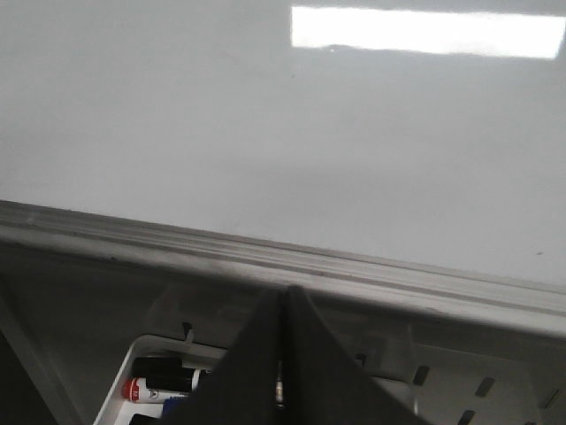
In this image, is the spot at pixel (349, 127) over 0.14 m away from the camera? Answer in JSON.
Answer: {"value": true}
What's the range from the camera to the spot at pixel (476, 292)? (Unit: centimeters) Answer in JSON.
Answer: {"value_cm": 17.3}
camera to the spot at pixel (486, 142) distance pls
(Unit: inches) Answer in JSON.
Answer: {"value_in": 7.6}
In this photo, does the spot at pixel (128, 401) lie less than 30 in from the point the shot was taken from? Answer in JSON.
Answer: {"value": true}
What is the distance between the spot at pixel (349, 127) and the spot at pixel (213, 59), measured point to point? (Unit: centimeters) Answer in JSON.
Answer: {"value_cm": 7.3}
